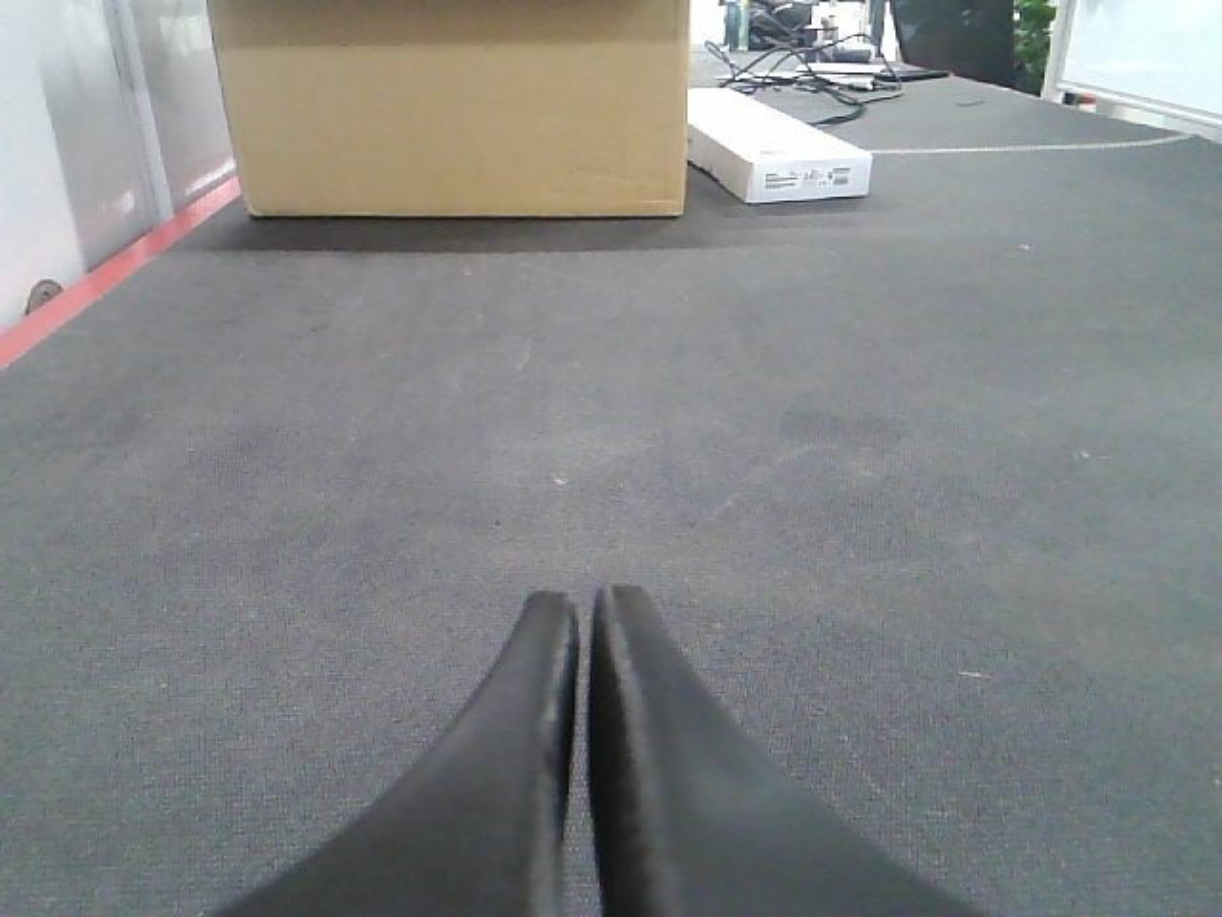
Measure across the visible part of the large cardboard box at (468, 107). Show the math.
Physical size ≈ 44.5 cm
Opposite edges: (226, 107), (684, 107)
Size in pixels = 684 - 226 = 458 px
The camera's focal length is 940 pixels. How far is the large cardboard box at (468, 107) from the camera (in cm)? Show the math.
Depth = focal length · physical size / size in pixels = 940 · 44.5 / 458 = 91.3 cm
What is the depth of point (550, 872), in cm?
6.5
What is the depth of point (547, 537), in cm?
43.6
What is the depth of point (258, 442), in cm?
52.8
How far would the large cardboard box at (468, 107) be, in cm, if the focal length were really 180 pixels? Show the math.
Depth = focal length · physical size / size in pixels = 180 · 44.5 / 458 = 17.5 cm
